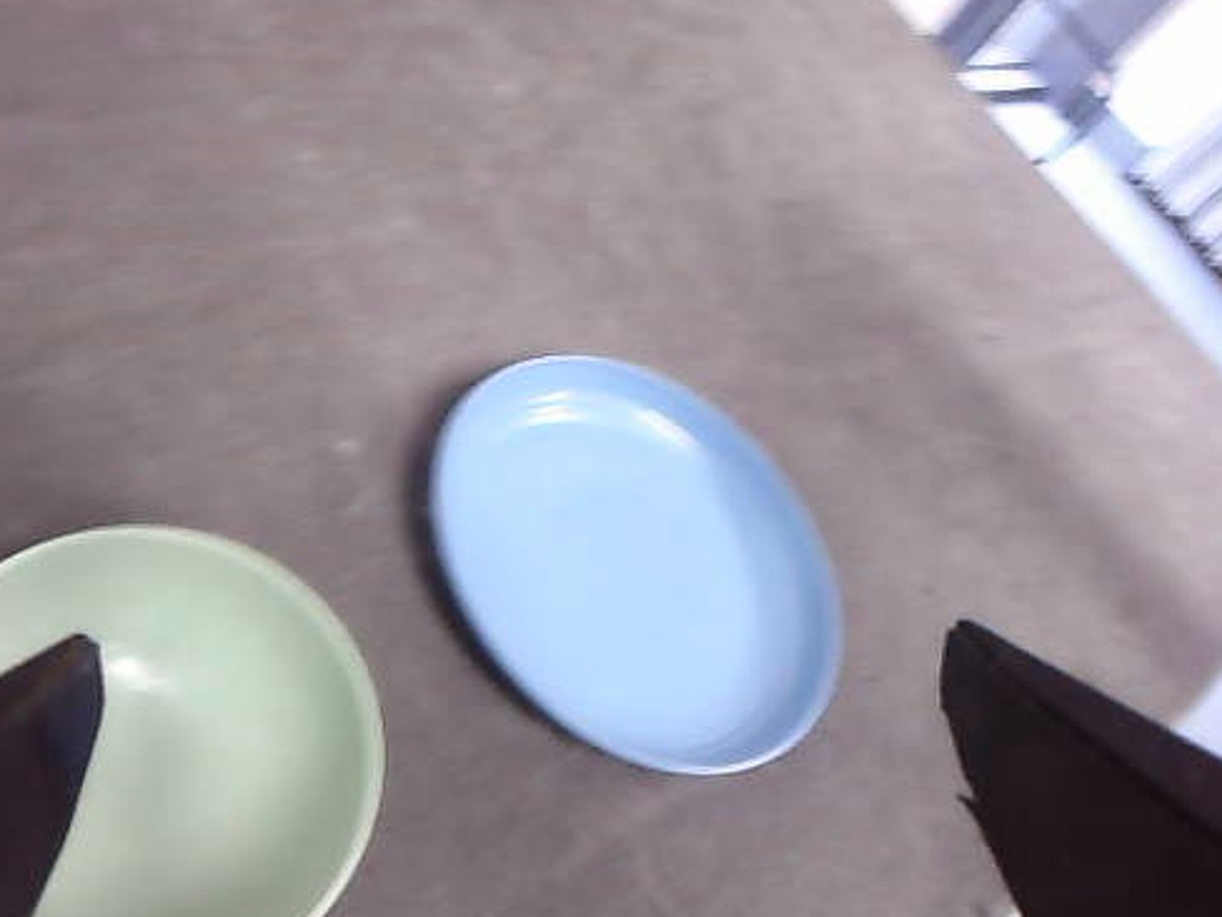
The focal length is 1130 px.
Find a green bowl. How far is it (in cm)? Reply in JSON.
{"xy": [221, 825], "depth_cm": 36.7}
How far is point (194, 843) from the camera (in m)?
0.362
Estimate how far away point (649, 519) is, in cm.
52.9
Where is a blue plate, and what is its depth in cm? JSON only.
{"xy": [639, 567], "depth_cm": 51.0}
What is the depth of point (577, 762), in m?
0.443
